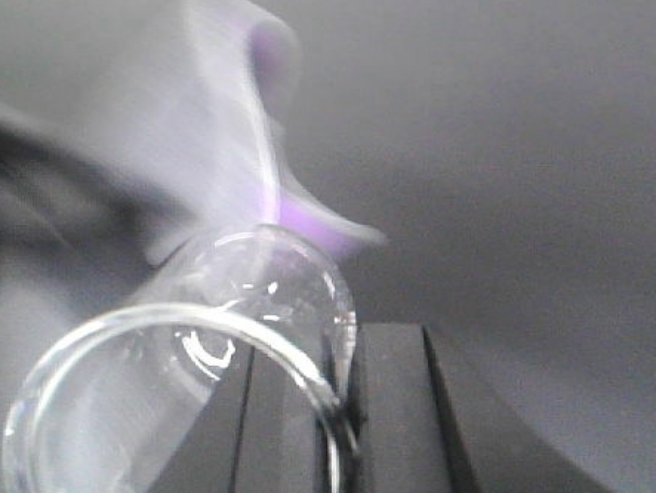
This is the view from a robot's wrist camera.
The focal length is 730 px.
(1) Are the camera and the point at <293, 375> separated by more than 0.19 metres?
Solution: No
(2) what is distance of the point at <596, 54> to the camera
(in m)
Solution: From the viewpoint of this photo, the point at <596, 54> is 0.406 metres away.
(3) At what distance from the camera does the point at <490, 170> appear, in m?
Solution: The point at <490, 170> lies at roughly 0.403 metres from the camera.
(4) What distance separates the point at <415, 74> from the camera, in m?
Solution: The point at <415, 74> has a depth from the camera of 0.461 metres.
(5) Depth of the point at <336, 33> from the viewer, in m?
Solution: Relative to the camera, the point at <336, 33> sits at a depth of 0.494 metres.
